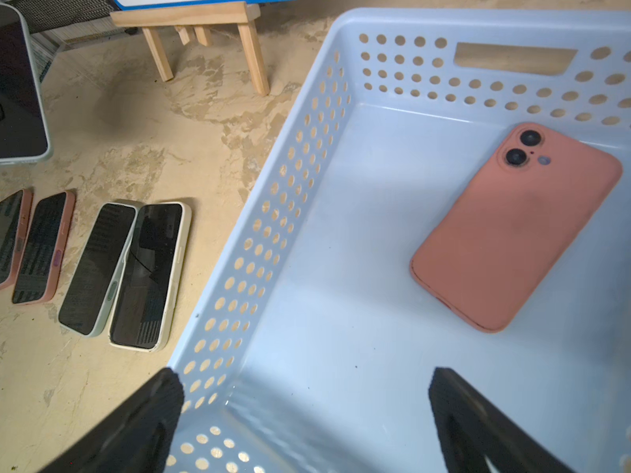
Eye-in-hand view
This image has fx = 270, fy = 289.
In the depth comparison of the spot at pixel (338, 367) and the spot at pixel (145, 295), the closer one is the spot at pixel (338, 367).
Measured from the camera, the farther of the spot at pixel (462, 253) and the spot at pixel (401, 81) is the spot at pixel (401, 81).
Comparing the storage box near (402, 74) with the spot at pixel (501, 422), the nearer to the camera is the spot at pixel (501, 422).
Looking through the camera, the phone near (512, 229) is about 20.4 centimetres away.
